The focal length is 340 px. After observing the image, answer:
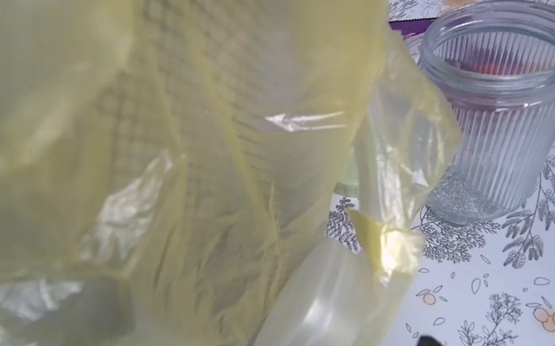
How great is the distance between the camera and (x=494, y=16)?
0.218 m

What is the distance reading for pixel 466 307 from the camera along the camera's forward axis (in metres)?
0.247

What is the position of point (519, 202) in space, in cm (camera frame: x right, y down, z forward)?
(16.9, 1.9, 26.2)

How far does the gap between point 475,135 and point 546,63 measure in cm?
5.3

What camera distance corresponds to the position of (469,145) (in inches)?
8.50

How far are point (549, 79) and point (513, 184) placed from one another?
75 mm

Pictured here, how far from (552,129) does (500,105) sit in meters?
0.045

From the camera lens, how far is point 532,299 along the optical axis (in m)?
0.243

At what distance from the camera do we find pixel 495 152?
0.215 m

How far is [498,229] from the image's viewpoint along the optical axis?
27.5cm

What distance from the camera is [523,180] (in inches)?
9.33

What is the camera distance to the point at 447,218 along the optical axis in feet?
0.904

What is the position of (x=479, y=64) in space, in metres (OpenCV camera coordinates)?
(0.127, -0.066, 0.230)

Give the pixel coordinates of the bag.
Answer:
[16,118]
